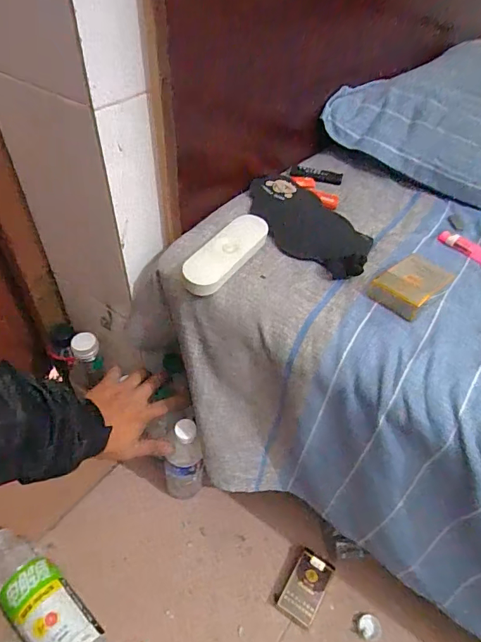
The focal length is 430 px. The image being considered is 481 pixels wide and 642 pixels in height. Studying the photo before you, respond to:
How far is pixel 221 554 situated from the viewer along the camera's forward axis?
0.68 meters

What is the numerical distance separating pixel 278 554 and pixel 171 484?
21.2 centimetres

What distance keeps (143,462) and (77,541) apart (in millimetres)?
154

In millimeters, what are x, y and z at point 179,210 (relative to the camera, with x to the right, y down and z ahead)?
(-76, -137, 532)

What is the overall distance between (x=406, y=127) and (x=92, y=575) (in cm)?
83.2

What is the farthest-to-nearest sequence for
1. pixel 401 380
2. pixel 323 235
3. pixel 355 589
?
pixel 355 589 > pixel 323 235 > pixel 401 380

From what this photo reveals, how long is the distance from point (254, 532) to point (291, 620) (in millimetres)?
129

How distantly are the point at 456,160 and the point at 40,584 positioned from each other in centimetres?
82.9

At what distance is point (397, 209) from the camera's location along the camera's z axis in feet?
1.99

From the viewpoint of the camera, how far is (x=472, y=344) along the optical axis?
1.431 ft

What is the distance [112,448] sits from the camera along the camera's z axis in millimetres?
572

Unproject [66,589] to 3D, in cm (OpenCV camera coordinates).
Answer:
(-24.1, 37.3, 59.6)

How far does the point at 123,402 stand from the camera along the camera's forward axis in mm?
596

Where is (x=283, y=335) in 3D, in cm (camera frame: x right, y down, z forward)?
(4.5, 1.5, 44.9)

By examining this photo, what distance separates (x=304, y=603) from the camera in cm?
62.6

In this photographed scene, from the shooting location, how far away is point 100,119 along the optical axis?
41.4 cm

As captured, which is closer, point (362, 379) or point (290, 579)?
point (362, 379)

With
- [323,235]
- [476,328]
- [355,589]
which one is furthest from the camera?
[355,589]

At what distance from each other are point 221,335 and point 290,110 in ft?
1.49

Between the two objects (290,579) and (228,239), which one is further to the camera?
(290,579)

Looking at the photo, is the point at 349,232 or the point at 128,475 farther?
the point at 128,475

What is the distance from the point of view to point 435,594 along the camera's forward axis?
1.754 ft

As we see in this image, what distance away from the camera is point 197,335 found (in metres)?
0.50
